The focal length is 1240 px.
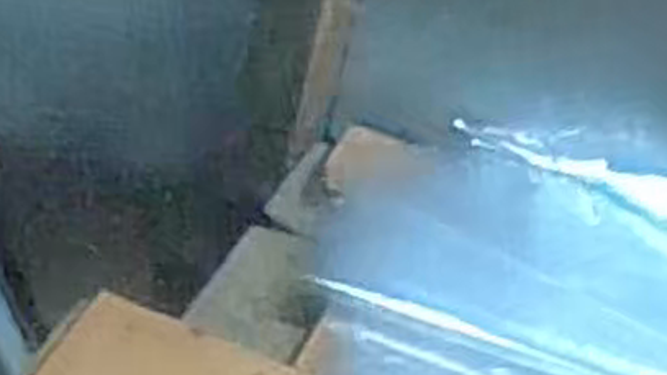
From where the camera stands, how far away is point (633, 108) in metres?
0.732

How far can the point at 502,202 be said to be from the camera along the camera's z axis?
736mm

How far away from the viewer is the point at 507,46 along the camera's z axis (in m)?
0.729

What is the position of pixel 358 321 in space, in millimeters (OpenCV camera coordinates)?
(14, 74, 680)

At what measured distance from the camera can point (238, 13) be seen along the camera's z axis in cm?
77.2

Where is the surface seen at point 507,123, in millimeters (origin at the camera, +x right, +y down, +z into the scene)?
(107, -39, 769)

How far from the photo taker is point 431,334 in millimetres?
674

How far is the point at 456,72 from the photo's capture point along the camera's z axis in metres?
0.752

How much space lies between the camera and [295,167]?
81.1 cm

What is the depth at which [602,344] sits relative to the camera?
666mm

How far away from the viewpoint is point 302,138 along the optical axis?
0.800 m

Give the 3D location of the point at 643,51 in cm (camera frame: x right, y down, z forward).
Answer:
(17.3, -7.6, 70.1)

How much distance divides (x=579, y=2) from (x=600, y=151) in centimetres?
10.6
